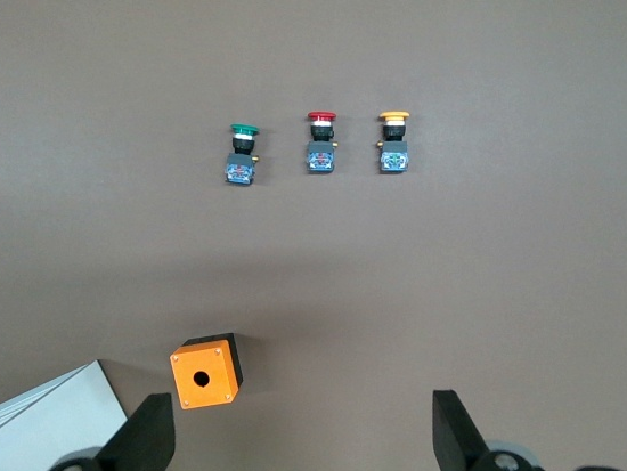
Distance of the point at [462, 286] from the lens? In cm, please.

61 centimeters

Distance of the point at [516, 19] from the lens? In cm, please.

57 centimeters

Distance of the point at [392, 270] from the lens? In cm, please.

62 centimeters

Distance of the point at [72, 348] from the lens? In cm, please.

67 centimeters

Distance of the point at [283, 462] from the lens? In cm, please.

67 centimeters

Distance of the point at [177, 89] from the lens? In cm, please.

61 centimeters

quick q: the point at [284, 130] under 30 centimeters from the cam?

no

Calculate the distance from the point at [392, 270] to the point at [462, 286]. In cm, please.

10 centimeters

